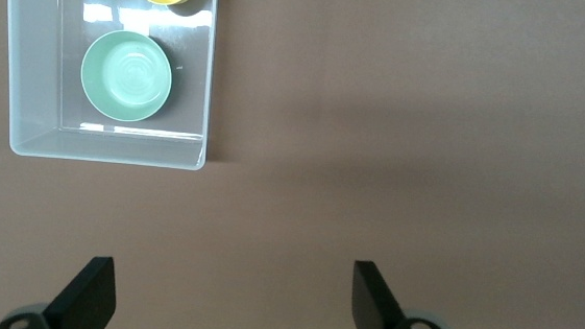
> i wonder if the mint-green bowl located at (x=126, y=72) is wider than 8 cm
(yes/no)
Yes
